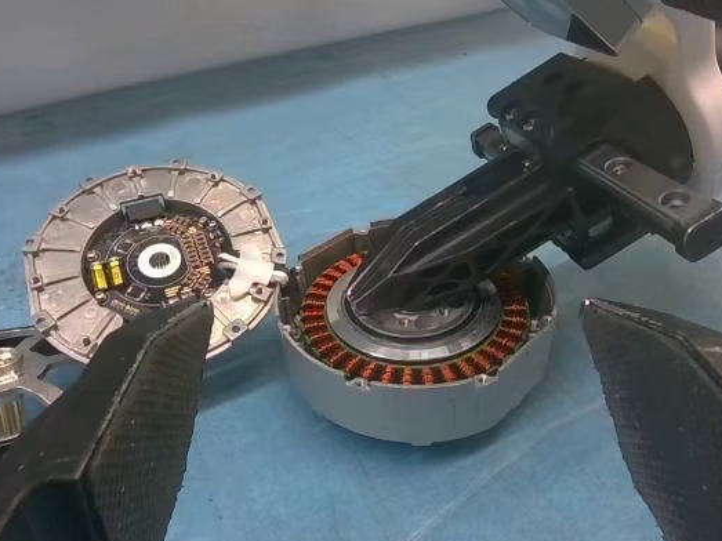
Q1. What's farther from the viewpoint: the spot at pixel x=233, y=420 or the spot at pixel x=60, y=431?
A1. spot at pixel x=233, y=420

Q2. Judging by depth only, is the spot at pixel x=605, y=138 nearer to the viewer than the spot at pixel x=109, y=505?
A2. No

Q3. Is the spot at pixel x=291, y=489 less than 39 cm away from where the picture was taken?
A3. Yes

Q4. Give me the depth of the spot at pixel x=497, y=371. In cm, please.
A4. 15.9

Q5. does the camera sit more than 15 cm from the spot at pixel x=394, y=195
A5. Yes

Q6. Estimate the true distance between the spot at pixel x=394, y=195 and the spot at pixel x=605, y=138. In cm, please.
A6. 17.2

